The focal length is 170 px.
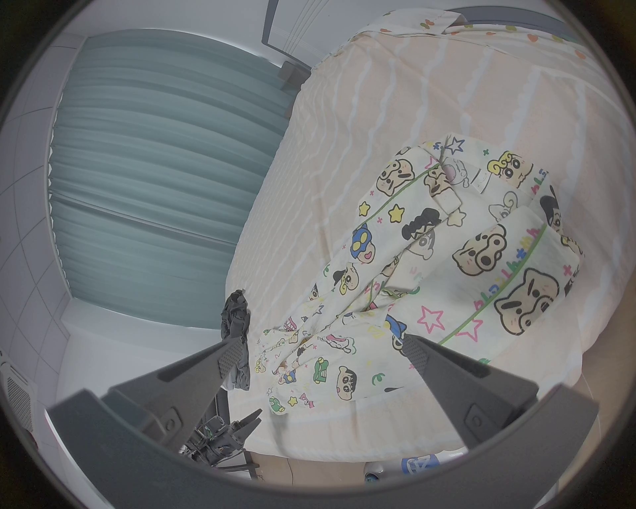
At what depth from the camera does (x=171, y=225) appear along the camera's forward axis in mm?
1340

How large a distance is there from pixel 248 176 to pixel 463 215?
5.352 feet

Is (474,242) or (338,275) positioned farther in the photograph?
(338,275)

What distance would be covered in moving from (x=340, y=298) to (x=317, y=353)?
0.359ft

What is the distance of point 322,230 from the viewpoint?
0.357 metres

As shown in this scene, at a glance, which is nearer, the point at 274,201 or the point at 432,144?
the point at 432,144

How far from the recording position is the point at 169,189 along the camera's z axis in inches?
46.18

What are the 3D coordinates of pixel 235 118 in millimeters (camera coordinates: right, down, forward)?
(-673, -1113, 1089)

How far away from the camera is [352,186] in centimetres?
30.4

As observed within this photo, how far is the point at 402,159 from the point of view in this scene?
0.625ft

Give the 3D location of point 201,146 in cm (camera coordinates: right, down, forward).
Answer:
(-96.4, -90.1, 110.5)

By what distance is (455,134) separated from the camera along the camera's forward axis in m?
0.143

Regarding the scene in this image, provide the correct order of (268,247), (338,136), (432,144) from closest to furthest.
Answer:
1. (432,144)
2. (338,136)
3. (268,247)

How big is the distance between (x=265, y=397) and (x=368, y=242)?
53.9 cm

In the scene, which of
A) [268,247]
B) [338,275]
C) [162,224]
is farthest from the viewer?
[162,224]

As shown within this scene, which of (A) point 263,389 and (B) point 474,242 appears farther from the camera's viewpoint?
(A) point 263,389

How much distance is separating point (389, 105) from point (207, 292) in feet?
7.893

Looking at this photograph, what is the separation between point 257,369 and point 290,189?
0.595 meters

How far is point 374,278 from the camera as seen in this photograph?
0.701 ft

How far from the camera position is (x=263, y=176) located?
1466 mm

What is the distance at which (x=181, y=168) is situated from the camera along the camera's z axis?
1.133 meters

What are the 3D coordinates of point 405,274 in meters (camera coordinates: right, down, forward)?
(0.106, 0.024, 0.192)

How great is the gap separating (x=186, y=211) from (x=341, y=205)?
5.467ft
